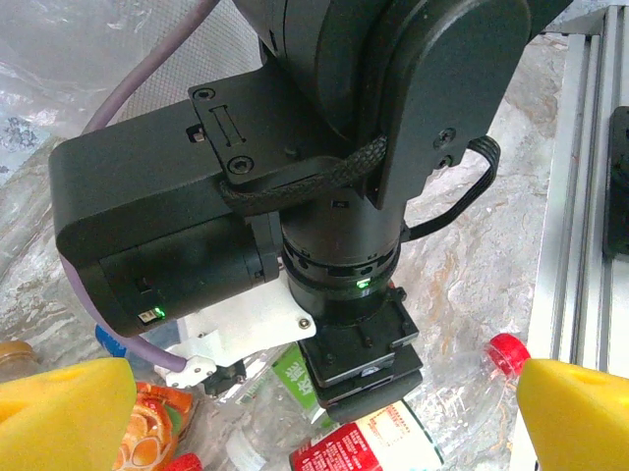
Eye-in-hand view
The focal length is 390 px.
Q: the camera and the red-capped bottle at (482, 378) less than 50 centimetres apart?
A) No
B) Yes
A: B) Yes
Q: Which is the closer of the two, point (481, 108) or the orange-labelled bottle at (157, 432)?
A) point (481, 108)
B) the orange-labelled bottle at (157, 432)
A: A) point (481, 108)
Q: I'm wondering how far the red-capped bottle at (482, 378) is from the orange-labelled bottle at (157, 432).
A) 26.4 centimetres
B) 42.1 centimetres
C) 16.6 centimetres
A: A) 26.4 centimetres
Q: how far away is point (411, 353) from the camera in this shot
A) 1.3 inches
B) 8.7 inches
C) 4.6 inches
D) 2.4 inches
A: B) 8.7 inches
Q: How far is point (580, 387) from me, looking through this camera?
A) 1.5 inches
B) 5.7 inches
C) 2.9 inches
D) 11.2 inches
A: C) 2.9 inches
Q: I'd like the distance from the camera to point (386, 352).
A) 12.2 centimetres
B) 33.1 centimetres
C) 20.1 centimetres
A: C) 20.1 centimetres
